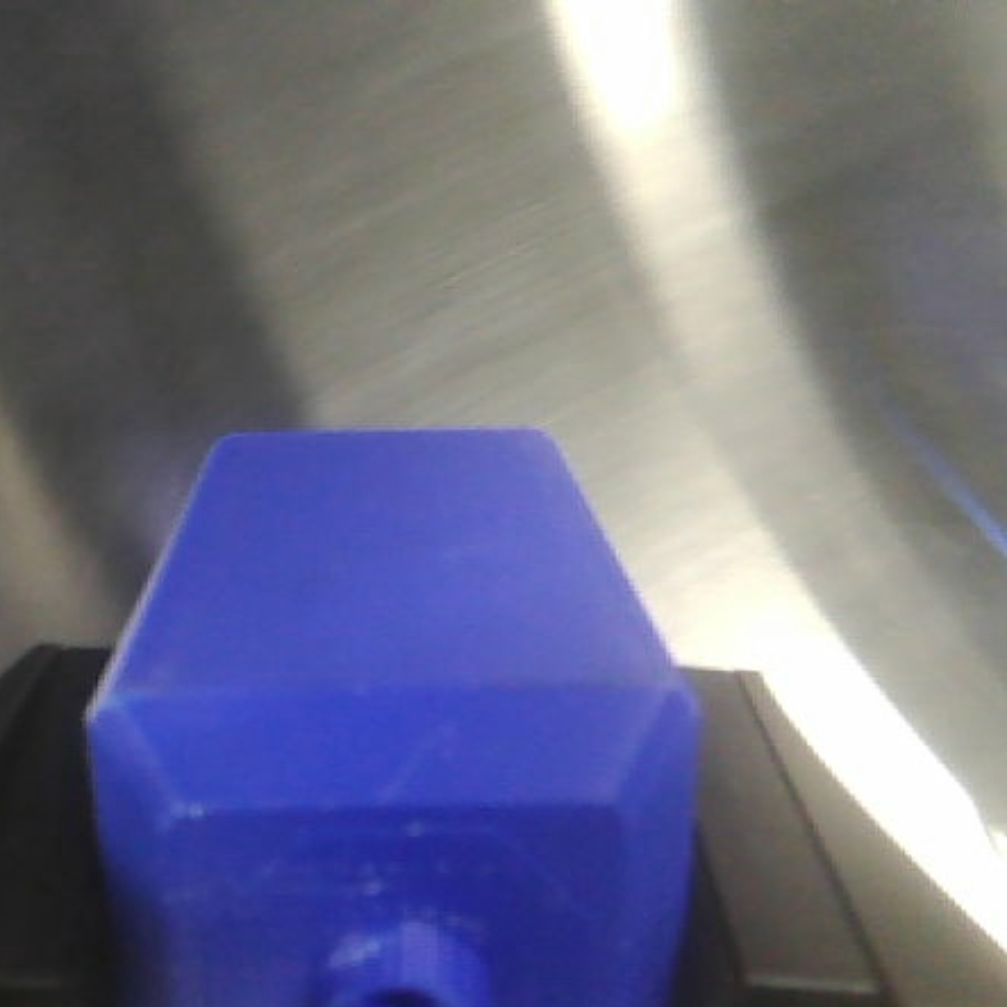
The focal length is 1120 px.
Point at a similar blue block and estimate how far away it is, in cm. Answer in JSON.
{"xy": [396, 714], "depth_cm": 7.9}
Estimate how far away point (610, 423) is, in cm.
21.5
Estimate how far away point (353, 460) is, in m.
0.125
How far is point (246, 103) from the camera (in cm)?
19.9
